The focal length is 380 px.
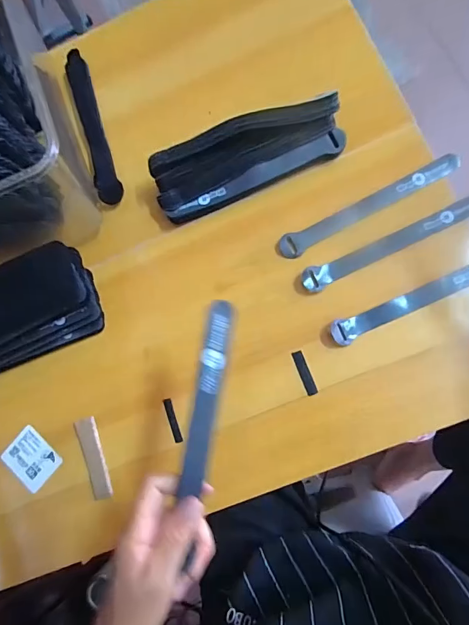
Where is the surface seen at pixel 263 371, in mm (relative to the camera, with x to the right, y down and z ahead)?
(30, 64, 391)

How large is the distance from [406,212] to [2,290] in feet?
1.347

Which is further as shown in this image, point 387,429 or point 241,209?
point 241,209

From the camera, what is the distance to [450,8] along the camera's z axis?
1.332m

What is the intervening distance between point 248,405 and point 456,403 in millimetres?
195

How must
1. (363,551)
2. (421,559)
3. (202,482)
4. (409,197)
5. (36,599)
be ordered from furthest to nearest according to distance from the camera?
(36,599), (409,197), (363,551), (421,559), (202,482)

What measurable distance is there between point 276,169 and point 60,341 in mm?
301

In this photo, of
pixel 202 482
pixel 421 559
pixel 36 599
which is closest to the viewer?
pixel 202 482

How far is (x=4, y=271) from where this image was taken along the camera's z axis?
370 millimetres

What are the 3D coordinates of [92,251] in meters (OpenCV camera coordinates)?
(-0.162, -0.066, 0.444)

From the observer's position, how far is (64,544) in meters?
0.535

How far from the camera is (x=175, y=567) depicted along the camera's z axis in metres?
0.247

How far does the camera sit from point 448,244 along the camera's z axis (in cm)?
39.8

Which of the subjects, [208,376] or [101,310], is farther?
[101,310]

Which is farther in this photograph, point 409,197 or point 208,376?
point 409,197

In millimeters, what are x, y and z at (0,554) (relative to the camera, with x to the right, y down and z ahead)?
(-328, 340, 493)

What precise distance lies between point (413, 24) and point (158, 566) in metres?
1.745

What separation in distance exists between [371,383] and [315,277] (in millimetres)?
120

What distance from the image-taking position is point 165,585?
0.242m

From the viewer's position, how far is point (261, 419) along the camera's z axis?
379mm

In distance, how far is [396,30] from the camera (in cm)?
143.8

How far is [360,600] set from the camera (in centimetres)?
31.2
